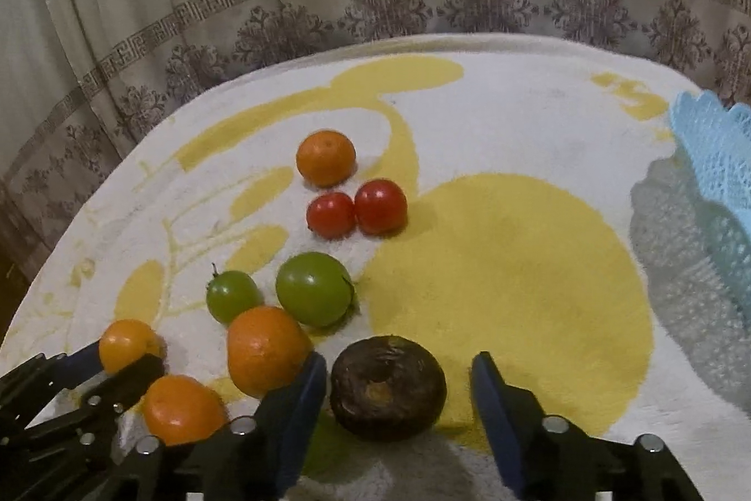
Operator: If objects are stored in an array ordered by image column, with index 0 at the left, which gets the last index: the dark brown round fruit at column 389, row 385 or the orange fruit at column 269, row 348?
Robot: the dark brown round fruit
Operator: When swapping the orange fruit at column 269, row 348 and the dark brown round fruit at column 389, row 385, which object travels toward the right of the frame: the orange fruit at column 269, row 348 or the dark brown round fruit at column 389, row 385?
Robot: the orange fruit
